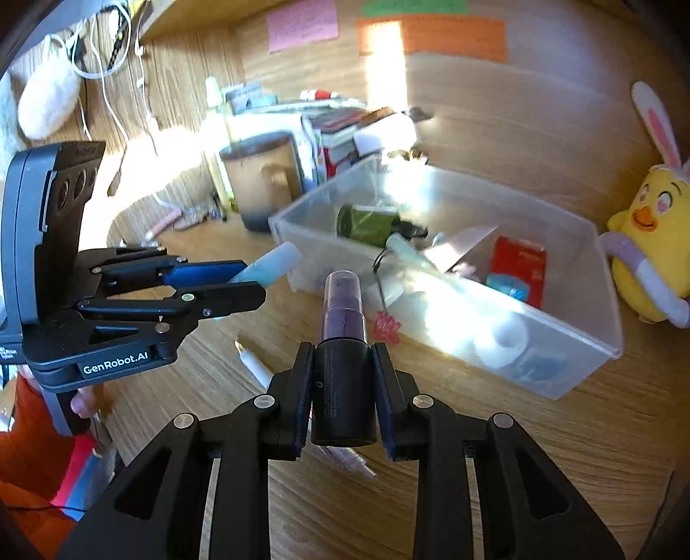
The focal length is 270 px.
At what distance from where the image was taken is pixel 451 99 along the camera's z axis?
0.27 m

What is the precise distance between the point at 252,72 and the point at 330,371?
556 mm

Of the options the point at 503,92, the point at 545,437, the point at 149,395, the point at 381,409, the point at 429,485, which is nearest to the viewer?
the point at 429,485

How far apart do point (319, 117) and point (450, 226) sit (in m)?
0.20

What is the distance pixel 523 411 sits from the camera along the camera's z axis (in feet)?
0.45

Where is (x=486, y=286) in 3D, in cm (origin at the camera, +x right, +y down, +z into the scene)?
(11.3, 0.1, 18.3)

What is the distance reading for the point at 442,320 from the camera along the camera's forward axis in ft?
0.52

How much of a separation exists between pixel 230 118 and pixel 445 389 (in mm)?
390

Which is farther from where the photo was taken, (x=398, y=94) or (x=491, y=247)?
(x=398, y=94)

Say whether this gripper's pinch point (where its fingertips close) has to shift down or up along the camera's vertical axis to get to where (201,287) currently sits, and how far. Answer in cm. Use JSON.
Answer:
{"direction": "up", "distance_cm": 3.5}

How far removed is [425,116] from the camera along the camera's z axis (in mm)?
304

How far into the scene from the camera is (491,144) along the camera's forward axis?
0.910 feet

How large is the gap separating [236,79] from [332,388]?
1.853ft

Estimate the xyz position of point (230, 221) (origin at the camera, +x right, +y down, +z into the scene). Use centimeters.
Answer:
(-16.3, -9.6, 36.6)

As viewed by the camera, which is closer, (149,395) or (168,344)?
(168,344)

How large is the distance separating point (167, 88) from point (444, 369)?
21.37 inches

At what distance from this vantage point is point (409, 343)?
0.19 m

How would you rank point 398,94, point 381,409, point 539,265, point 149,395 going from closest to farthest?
1. point 381,409
2. point 149,395
3. point 539,265
4. point 398,94

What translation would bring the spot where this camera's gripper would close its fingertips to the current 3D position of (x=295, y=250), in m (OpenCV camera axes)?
(-0.030, -0.059, 0.043)

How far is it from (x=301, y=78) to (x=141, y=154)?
0.30 metres

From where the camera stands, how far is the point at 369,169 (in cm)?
27.7

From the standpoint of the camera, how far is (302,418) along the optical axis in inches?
2.93

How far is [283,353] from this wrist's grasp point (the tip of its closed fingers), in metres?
0.09

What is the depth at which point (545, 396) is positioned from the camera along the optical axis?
0.14 m

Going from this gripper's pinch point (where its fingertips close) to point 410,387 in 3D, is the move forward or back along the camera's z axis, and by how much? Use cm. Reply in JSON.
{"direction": "back", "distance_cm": 4.2}

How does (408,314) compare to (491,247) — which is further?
(491,247)

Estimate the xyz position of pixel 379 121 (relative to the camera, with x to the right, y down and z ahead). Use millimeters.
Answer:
(49, -203, 282)
